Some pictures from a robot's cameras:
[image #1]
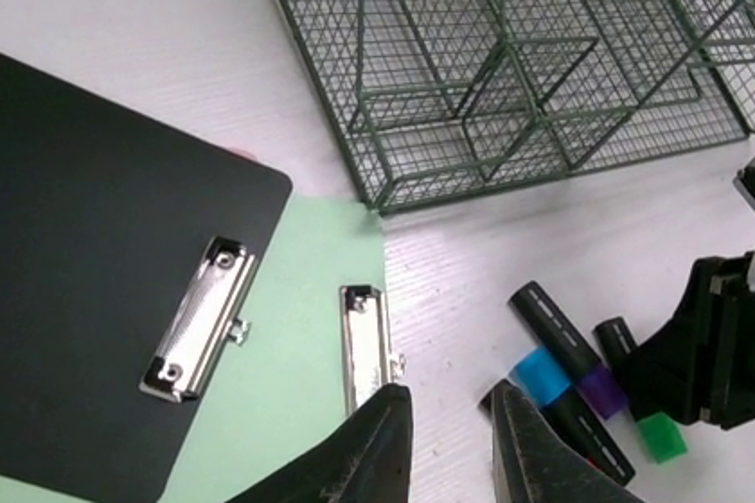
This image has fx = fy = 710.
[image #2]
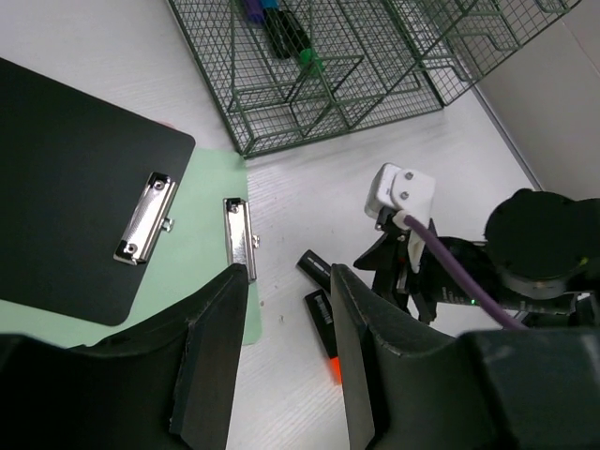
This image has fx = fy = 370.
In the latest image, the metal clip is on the left.
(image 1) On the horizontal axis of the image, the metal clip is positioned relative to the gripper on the left.
